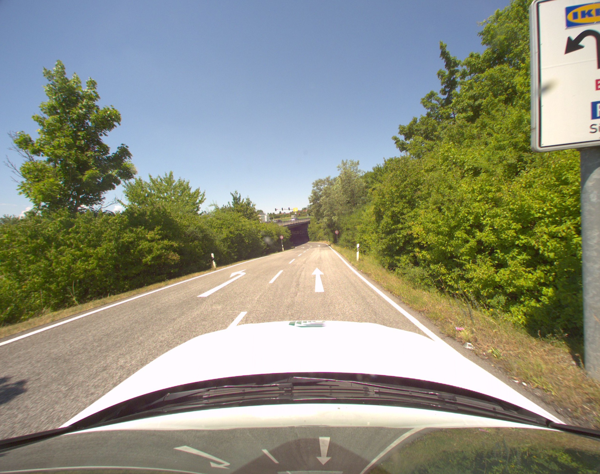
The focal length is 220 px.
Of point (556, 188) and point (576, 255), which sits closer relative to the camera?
point (576, 255)

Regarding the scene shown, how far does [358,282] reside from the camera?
24.6 ft

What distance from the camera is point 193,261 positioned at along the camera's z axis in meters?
13.3

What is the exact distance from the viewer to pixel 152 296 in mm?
6118

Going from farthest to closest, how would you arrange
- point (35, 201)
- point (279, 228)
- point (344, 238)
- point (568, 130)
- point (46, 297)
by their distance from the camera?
point (279, 228)
point (344, 238)
point (35, 201)
point (46, 297)
point (568, 130)

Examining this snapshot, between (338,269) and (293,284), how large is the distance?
12.0ft

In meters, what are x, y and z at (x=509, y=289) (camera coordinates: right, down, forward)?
(3.95, 1.02, 4.32)

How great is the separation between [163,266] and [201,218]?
6.44 metres

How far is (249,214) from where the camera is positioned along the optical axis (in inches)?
1206

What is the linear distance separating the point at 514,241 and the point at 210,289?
7653mm

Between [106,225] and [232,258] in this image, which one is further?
[232,258]

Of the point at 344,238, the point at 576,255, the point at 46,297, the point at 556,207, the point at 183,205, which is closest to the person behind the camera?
the point at 576,255

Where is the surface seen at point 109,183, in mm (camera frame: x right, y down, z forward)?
(-8633, -2298, 9949)

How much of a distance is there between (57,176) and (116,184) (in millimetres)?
2065

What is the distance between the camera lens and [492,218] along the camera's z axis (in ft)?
15.6

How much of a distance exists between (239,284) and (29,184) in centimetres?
865

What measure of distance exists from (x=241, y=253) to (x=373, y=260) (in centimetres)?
1190

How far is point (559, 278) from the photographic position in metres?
3.74

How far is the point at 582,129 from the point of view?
7.49 ft

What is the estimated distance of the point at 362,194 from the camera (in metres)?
30.5

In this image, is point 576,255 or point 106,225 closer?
point 576,255

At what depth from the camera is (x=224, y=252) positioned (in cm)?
1568

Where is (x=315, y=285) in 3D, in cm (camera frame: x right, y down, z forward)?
(36, 156, 709)
